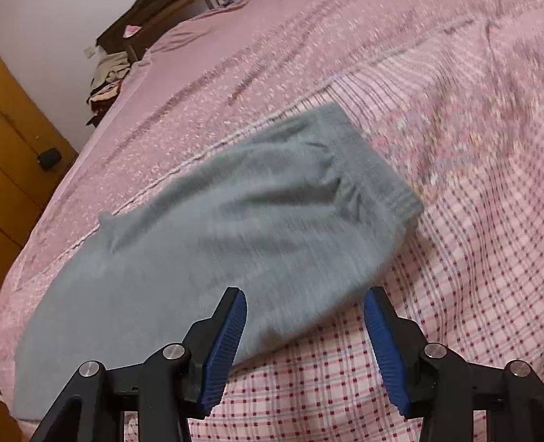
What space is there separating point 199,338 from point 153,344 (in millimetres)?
145

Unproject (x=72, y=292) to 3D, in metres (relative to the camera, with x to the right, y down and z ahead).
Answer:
(-0.250, 0.089, 0.302)

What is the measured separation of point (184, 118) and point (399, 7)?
0.377 m

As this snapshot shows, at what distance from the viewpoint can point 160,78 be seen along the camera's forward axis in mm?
980

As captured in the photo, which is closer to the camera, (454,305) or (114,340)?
(454,305)

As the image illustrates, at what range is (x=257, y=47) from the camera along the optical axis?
1.525ft

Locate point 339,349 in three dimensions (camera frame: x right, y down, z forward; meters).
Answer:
(0.035, 0.069, 0.147)

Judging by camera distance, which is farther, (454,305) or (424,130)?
(424,130)

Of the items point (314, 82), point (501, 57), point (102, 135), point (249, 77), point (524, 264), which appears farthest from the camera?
point (102, 135)

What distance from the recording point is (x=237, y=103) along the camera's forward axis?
14.33 inches

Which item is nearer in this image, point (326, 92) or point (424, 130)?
point (424, 130)

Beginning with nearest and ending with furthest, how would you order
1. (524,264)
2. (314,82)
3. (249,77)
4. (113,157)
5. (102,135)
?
(524,264), (314,82), (249,77), (113,157), (102,135)

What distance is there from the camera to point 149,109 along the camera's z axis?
604 mm

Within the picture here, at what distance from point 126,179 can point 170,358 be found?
40.8 cm

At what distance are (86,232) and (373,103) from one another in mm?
421

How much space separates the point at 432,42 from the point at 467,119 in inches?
5.59

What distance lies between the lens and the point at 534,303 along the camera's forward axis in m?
0.107

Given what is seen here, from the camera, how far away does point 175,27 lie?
4.900 ft

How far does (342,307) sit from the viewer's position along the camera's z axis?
149mm

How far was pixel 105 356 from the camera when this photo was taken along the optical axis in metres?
0.219

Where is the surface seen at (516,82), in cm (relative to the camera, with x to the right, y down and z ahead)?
(20.0, -11.7, 16.6)

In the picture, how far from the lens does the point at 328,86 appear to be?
0.927 feet

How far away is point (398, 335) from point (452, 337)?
0.076 m
